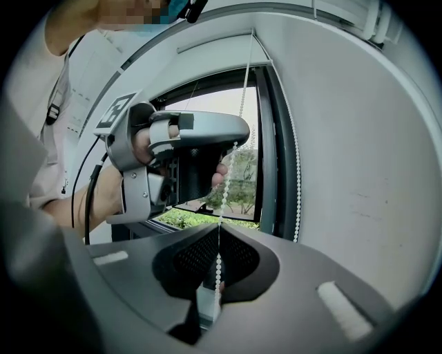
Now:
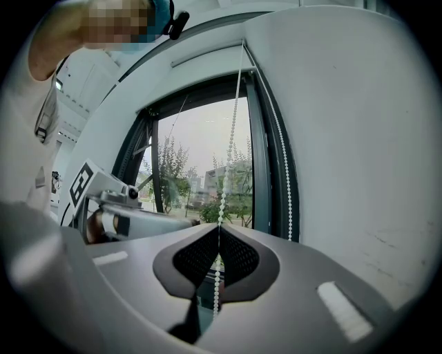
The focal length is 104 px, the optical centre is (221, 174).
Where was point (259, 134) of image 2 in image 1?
[268, 123]
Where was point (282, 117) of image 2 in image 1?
[290, 109]
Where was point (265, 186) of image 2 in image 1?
[273, 169]
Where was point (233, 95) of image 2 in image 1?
[242, 85]
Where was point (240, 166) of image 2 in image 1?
[247, 153]
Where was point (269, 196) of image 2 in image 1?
[276, 177]
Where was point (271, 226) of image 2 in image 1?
[277, 203]
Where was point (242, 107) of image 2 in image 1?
[251, 95]
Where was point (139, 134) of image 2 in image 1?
hidden
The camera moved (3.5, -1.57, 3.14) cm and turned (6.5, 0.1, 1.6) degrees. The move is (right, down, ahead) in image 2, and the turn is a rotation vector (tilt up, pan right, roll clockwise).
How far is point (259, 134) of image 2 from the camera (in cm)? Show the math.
Match in image 1: (268, 123)
Lens distortion: too large to triangulate
Estimated depth: about 26.7 cm
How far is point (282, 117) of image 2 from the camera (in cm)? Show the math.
Match in image 1: (290, 109)
Lens distortion: too large to triangulate
Estimated depth: about 22.3 cm
